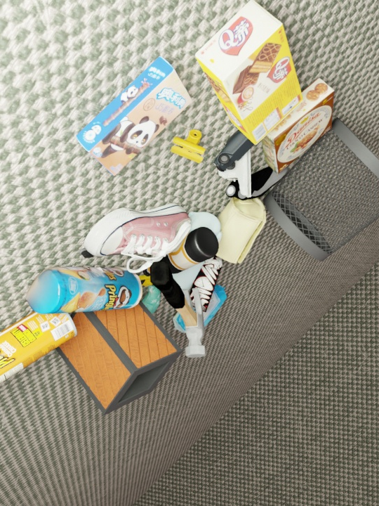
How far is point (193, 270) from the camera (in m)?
1.24
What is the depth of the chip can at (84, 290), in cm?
108.1
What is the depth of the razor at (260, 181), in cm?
126.9
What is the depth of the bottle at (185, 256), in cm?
120.2
